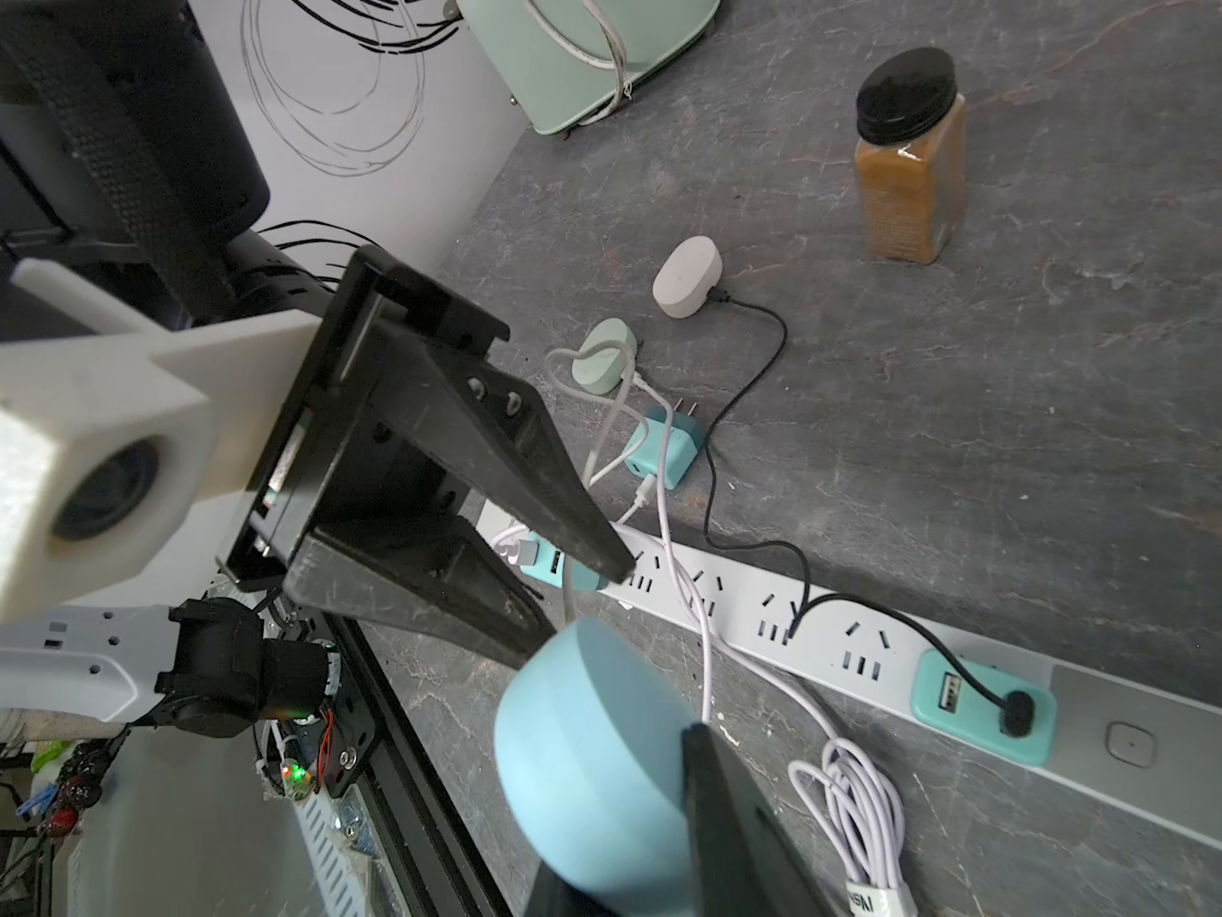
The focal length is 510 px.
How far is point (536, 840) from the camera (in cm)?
6.9
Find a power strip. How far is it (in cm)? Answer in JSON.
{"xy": [1154, 750], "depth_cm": 20.0}
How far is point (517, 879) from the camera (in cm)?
6.5
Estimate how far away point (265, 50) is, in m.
0.570
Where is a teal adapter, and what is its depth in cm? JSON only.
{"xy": [951, 708], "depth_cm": 23.4}
